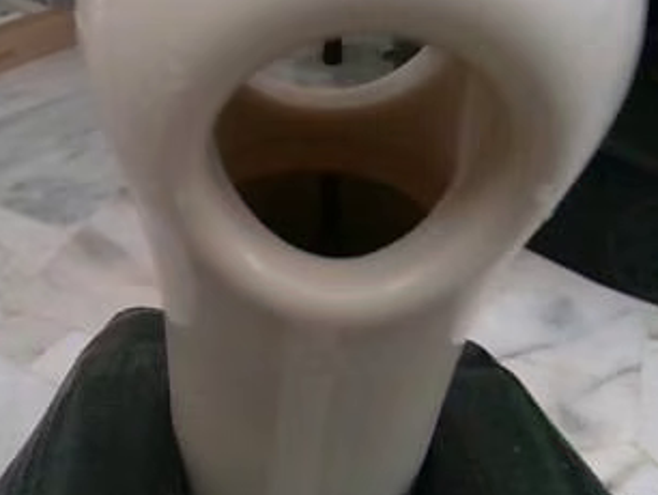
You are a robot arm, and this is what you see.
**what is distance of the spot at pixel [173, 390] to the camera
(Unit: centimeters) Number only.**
6.7

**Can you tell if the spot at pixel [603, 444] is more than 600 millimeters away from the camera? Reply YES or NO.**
YES

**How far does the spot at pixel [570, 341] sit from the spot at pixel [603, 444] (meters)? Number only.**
0.192

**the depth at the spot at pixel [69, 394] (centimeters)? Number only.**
8.5

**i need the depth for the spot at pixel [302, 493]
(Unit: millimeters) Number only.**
65

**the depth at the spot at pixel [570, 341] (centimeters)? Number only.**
127.5

